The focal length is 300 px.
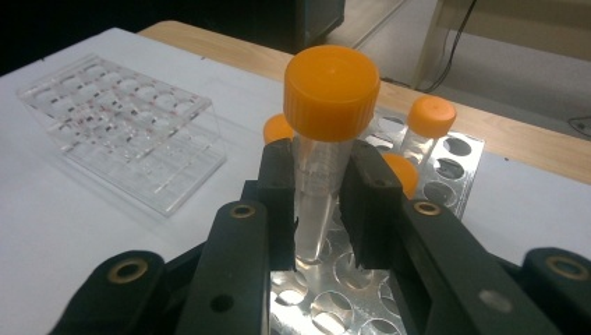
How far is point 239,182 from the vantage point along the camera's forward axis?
283 mm

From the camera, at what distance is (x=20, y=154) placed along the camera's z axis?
0.309 meters

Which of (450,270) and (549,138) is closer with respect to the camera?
(450,270)

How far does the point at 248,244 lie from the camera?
0.205ft

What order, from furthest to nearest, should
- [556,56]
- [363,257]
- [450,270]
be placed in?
1. [556,56]
2. [363,257]
3. [450,270]

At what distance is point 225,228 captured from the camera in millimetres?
67

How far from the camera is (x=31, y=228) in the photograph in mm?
251

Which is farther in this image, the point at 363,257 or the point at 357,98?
the point at 363,257

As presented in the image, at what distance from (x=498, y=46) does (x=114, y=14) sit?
213.2 centimetres

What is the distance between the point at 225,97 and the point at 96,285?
34.1cm

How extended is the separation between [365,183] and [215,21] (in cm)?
154.8

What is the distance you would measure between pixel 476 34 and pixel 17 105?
147.4 cm

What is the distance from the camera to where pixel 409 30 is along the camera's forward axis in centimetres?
210.0

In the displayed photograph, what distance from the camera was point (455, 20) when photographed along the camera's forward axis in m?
1.252

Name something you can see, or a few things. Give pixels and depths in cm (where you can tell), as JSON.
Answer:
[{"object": "orange-capped tube", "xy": [328, 131]}, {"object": "metal rack", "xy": [452, 168], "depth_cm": 19.3}]

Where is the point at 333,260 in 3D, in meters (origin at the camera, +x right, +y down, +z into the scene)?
(0.020, 0.046, 0.152)

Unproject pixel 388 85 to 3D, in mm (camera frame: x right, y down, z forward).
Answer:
(131, -115, 423)

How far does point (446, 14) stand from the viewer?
126.9 cm
